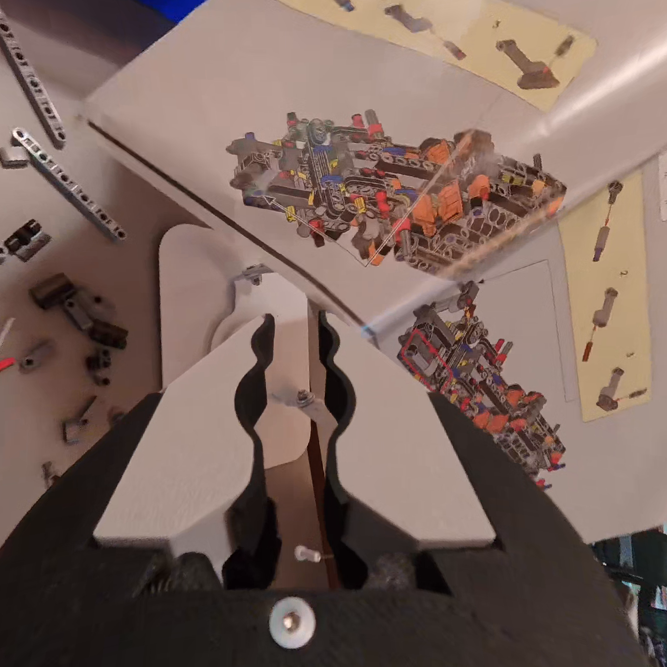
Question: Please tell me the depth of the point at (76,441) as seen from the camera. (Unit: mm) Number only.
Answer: 253

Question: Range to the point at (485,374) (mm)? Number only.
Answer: 231

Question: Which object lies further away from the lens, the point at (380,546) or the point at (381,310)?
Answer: point at (381,310)

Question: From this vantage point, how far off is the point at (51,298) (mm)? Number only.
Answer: 243

